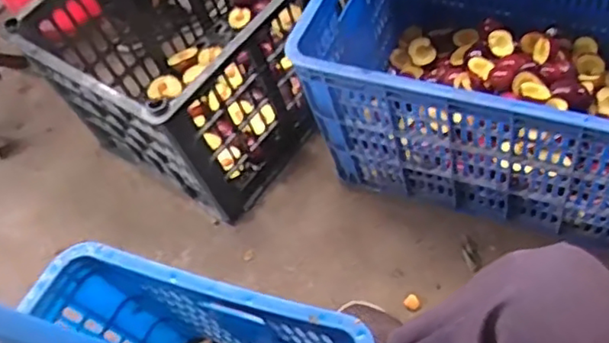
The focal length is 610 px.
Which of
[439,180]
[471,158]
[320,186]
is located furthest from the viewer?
[320,186]

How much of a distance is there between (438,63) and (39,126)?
0.797 m

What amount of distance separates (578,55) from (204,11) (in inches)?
28.21

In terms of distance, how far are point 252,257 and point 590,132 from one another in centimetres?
59.3

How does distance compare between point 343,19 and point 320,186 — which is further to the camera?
point 320,186

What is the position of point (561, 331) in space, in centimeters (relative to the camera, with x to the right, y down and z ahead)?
(18.7, 11.7, 41.4)

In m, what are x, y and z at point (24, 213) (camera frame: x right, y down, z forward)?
(-0.466, 0.073, 1.158)

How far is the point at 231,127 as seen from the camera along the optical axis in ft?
3.222

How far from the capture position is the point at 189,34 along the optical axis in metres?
1.241

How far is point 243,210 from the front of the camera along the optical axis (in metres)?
1.081

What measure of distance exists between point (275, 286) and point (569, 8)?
2.186 feet

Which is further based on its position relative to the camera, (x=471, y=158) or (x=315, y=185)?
(x=315, y=185)

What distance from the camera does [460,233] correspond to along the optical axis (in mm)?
941

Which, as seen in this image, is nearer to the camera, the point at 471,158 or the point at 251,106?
the point at 471,158

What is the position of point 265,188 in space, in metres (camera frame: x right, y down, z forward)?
(-0.061, 0.030, 1.117)

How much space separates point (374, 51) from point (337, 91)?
0.268 m

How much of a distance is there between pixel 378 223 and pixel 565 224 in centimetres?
30.2

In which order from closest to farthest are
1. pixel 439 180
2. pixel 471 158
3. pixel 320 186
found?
pixel 471 158 → pixel 439 180 → pixel 320 186

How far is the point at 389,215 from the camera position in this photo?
3.297 feet

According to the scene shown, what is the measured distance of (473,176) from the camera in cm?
87.1

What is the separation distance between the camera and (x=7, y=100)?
4.251ft

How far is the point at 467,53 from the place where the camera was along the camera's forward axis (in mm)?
1009

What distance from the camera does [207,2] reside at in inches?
49.20
